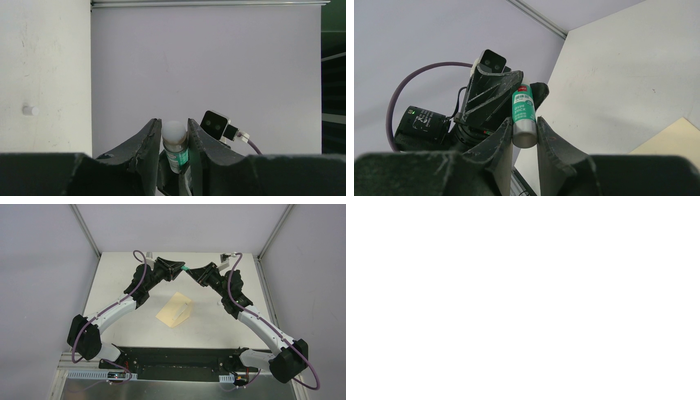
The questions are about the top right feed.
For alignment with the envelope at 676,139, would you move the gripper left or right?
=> Right
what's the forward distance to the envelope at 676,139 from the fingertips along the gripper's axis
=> 2.9 inches
